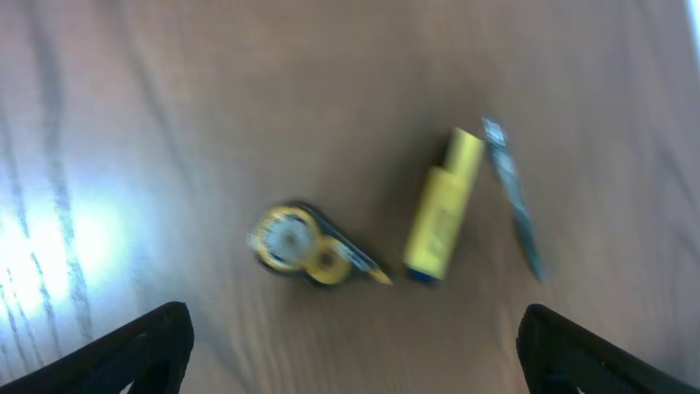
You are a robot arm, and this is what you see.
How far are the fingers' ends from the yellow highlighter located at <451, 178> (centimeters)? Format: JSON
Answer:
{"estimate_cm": 18.9}
